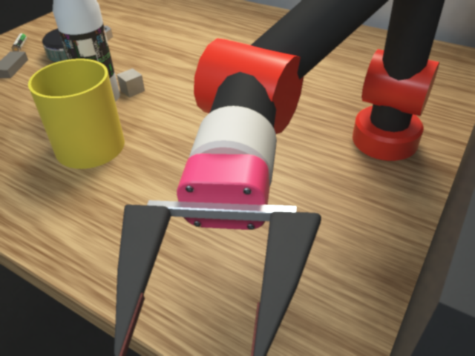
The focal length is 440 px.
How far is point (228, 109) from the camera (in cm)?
29.2
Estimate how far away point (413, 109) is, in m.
0.500
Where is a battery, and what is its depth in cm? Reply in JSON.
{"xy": [19, 42], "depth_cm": 80.1}
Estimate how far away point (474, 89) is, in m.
0.673
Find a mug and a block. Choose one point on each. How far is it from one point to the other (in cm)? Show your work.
Mug: at (80, 116), depth ≈ 50.6 cm
Block: at (130, 82), depth ≈ 66.5 cm
Offset in the image plane ≈ 7.6 cm
Depth offset = 66.5 − 50.6 = 15.9 cm
Straight-line distance = √(offset in the image plane² + depth offset²) = √(7.6² + 15.9²) = 17.6 cm
